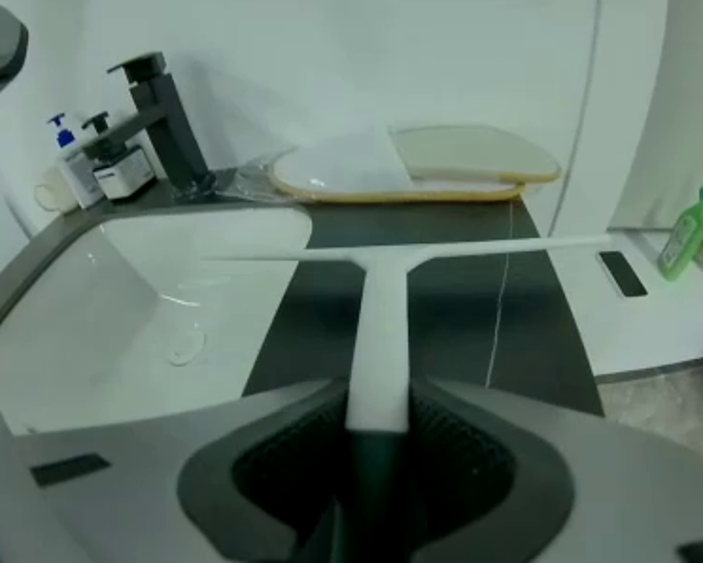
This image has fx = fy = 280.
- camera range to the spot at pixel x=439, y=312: 6.8 in.
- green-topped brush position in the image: Green-topped brush not visible.
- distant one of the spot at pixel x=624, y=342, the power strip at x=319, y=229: No power strip visible.
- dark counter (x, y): x=537, y=314
